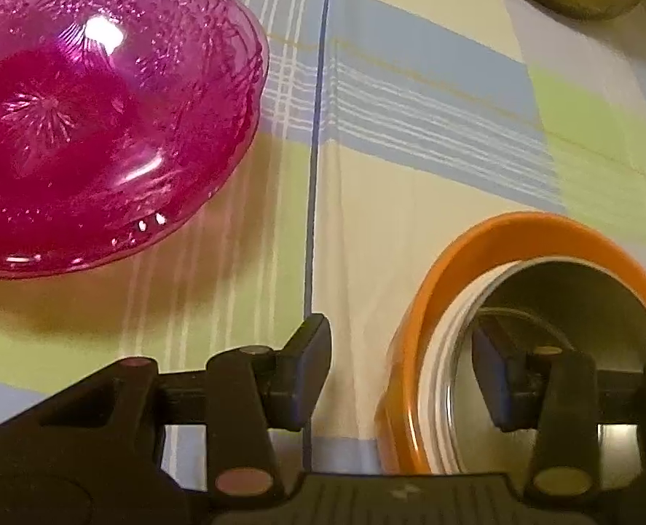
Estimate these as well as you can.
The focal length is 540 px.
Operator: Point [304, 28] nearer to the lens than point [36, 180]? Answer yes or no.
Robot: No.
Operator: Would you say the orange bowl at [534, 229] or point [144, 504] is farther from the camera?
Robot: orange bowl at [534, 229]
Operator: Estimate how far from the lens point [562, 154] is. I need it in millimeters. Leave out the unit.
Robot: 353
Operator: Give me the range from the camera to point [639, 197]. I need it in millimeters. Leave out the unit.
Robot: 371
